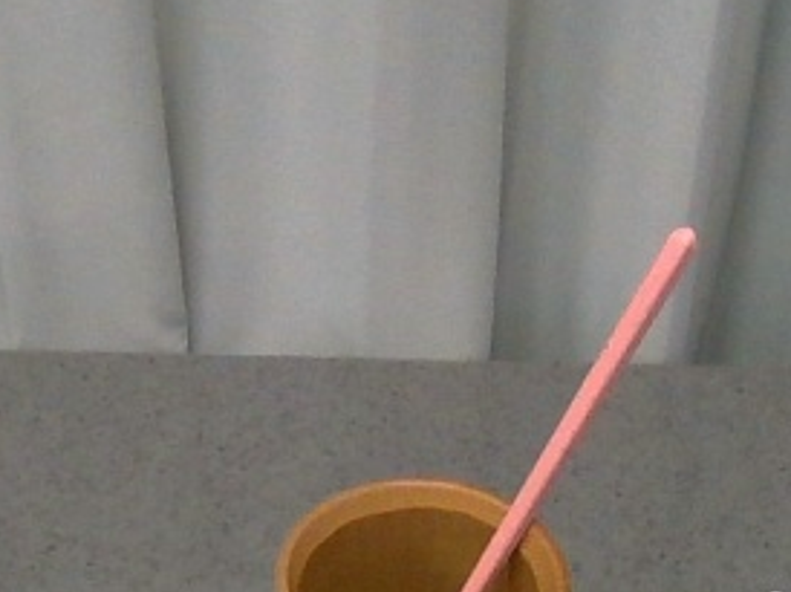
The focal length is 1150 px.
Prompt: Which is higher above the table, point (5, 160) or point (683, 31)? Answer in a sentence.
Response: It's point (683, 31).

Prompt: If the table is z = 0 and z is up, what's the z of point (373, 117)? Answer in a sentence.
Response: Its height is 14.3 centimetres.

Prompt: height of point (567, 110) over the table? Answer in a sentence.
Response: It's 13.2 centimetres up.

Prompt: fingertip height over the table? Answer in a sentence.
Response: I'd estimate 28.4 centimetres.

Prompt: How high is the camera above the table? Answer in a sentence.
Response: The camera is at 35.5 centimetres.

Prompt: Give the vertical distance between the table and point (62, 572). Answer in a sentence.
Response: It's 0.0 centimetres up.

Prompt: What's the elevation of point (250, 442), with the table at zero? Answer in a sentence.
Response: Its height is 0.0 centimetres.

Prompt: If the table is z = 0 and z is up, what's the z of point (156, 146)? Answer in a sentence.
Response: Its height is 12.3 centimetres.

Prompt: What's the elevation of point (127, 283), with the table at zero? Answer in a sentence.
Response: Its height is 4.4 centimetres.

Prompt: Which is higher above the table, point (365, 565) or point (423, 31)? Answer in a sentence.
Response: It's point (423, 31).

